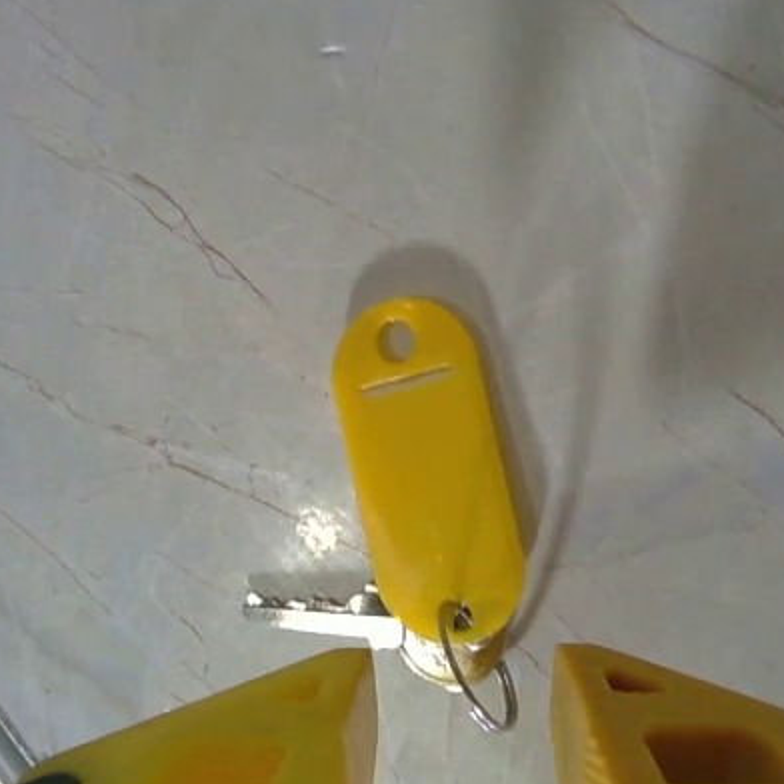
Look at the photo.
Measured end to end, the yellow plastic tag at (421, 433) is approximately 4.8cm.
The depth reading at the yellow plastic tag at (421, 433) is 10.8cm.
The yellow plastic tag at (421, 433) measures 2.1cm across.
